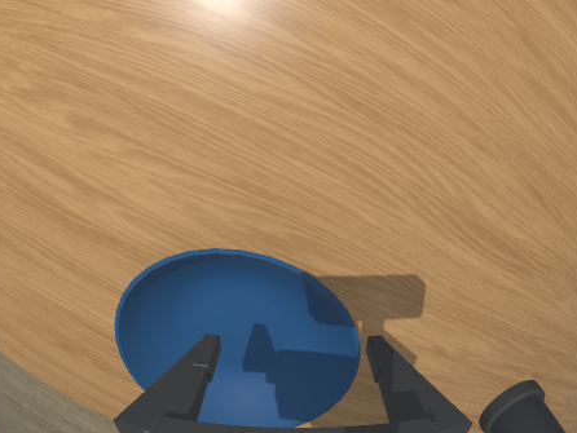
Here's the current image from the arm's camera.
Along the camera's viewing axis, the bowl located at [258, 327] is 23 centimeters out.
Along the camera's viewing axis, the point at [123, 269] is 22 centimeters out.
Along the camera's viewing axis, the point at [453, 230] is 21 centimeters out.
